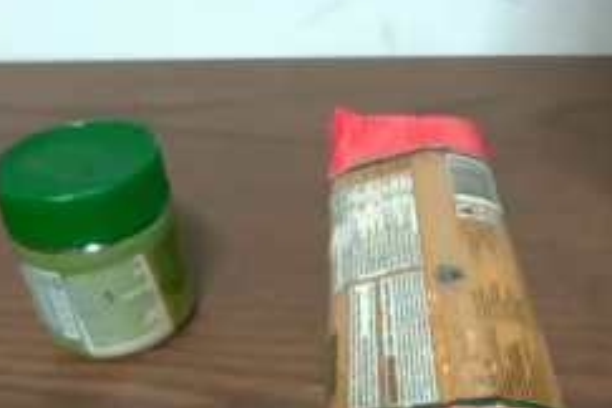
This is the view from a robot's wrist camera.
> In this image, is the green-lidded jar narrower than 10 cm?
yes
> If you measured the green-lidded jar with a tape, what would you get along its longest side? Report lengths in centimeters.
9.9 cm
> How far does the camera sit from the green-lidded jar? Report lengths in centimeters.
31.6 cm
